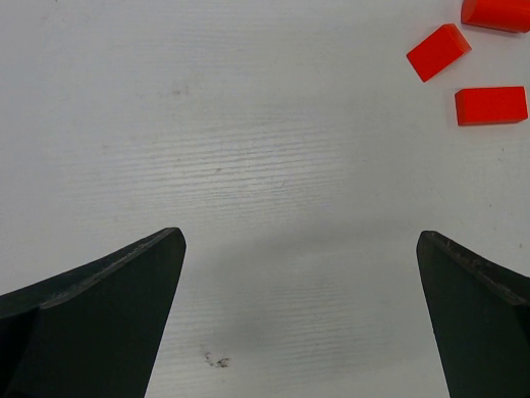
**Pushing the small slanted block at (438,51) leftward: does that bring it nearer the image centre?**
Yes.

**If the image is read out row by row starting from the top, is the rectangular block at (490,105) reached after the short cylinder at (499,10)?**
Yes.

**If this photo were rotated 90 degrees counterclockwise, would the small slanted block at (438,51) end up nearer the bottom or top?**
Top.

